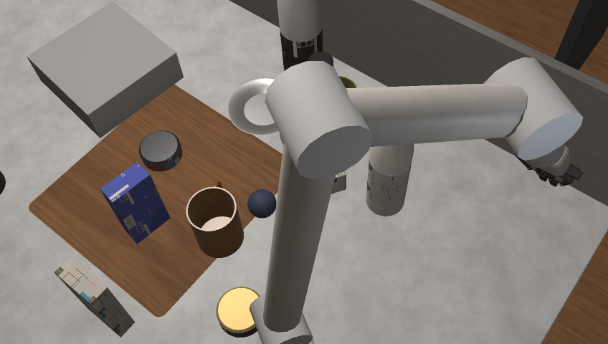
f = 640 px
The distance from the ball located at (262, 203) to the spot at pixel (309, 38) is 1 foot.
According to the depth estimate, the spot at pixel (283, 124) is 2 feet from the camera.
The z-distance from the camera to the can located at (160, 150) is 4 feet.
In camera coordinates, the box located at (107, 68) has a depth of 5 feet.
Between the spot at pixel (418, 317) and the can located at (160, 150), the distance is 2 feet.
